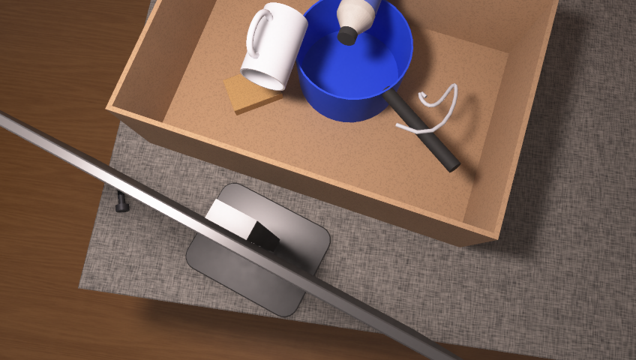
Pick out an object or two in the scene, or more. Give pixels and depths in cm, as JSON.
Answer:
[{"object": "mug", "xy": [273, 46], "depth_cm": 64.5}, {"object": "bottle", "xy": [355, 19], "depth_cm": 66.2}, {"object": "box", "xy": [248, 94], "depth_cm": 79.8}, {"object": "monitor", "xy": [230, 268], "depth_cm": 74.7}]

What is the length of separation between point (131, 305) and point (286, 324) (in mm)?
497

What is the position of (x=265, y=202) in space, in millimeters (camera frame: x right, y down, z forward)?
(-95, 41, 771)

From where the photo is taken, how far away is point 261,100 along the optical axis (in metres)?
0.80

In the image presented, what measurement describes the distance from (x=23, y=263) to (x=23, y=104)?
1.835ft

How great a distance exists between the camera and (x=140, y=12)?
5.229 feet

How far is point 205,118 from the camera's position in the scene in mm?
814

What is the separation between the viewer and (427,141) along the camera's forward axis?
0.66m

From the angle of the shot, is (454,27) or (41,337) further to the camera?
(41,337)

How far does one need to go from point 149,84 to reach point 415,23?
51.2cm

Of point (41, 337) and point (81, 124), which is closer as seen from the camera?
point (41, 337)

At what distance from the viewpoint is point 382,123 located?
808mm

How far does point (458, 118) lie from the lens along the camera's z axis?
0.81 meters

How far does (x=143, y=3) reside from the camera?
160.2 cm

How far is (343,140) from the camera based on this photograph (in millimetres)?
801

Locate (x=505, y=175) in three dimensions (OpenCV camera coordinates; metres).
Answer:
(0.273, -0.006, 0.627)

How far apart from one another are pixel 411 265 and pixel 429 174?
16.8 cm

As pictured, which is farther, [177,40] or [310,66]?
[310,66]
